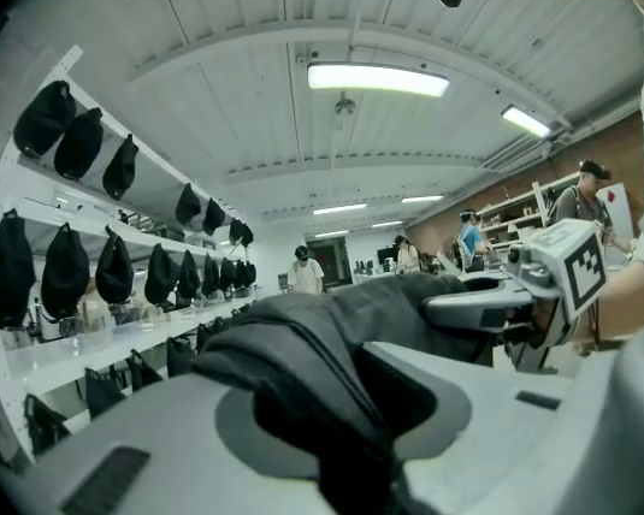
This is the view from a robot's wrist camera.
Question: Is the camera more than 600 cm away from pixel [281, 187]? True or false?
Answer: False.

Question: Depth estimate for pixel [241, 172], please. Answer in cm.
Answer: 257.9 cm.

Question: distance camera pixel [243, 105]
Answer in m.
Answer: 1.451 m.

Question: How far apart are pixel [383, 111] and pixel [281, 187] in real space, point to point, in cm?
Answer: 222.4 cm.

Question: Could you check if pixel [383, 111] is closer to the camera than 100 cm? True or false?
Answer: False.

